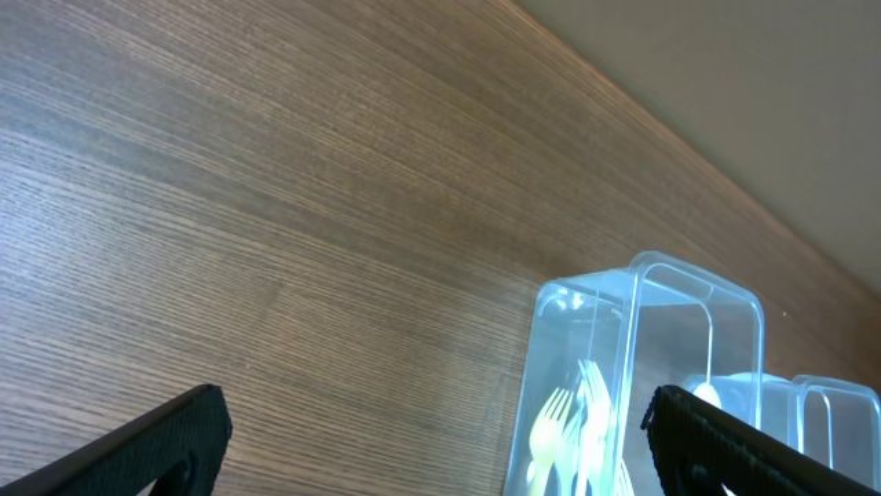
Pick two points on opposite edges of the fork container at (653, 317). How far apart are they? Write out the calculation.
True size ~ 15.9 cm
Opposite edges: (524, 372), (760, 376)
Apparent size = sqrt((760 - 524)**2 + (376 - 372)**2) = 236 px
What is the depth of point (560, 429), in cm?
33.6
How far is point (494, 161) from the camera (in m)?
0.34
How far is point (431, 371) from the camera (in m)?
0.30
